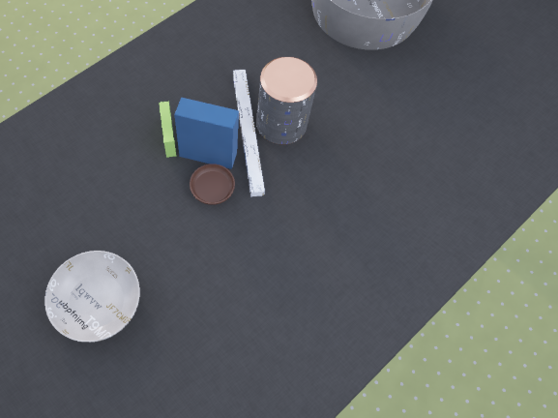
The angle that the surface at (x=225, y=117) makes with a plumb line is 90 degrees.
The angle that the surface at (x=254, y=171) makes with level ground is 0 degrees.
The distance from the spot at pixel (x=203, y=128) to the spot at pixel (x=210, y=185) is 4 in.
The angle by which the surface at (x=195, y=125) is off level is 89 degrees.
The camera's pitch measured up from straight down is 26 degrees.
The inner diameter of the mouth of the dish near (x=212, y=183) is 2 in.
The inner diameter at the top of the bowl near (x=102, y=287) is 4 in.
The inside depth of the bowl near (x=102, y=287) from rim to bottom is 1 in.
